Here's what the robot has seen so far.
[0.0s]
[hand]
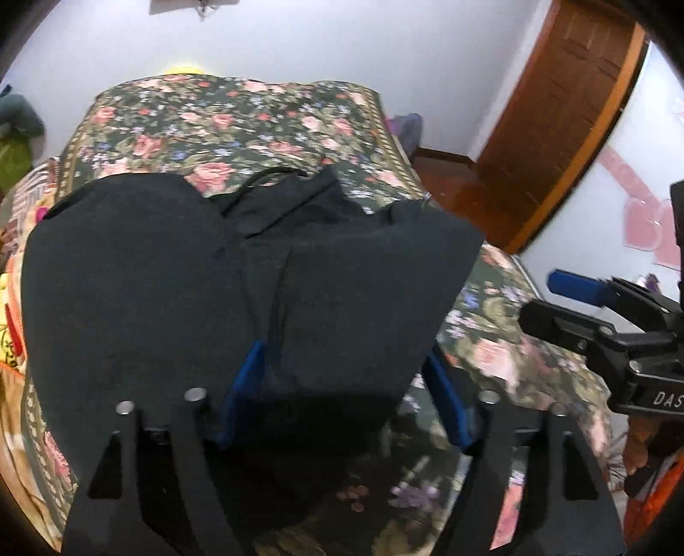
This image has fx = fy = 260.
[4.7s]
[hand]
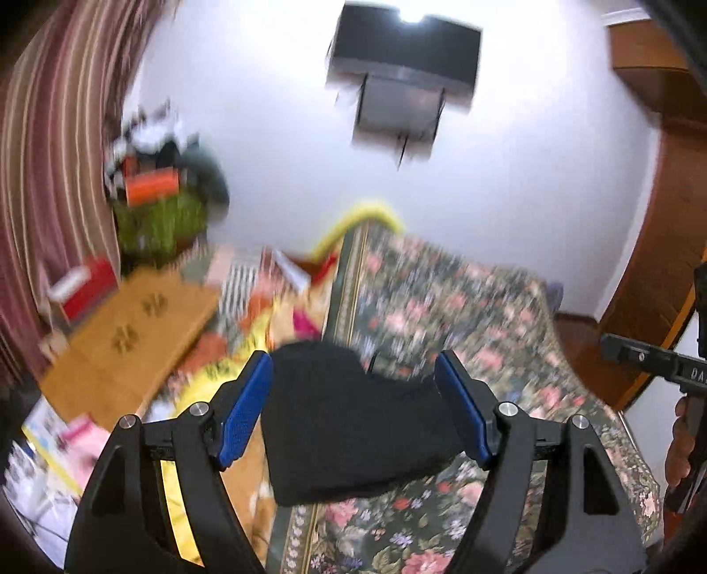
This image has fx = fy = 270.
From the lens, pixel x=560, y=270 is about 156.1 cm away.
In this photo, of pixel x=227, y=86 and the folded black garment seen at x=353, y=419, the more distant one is pixel x=227, y=86.
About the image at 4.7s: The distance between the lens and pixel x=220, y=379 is 37.6 cm.
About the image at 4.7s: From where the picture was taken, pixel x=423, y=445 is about 29.4 cm away.
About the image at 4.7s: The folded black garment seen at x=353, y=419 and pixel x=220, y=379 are 21.8 cm apart.
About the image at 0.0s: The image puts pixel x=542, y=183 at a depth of 135.6 cm.
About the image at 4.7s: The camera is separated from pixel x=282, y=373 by 38.3 cm.
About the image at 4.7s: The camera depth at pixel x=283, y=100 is 116.9 cm.
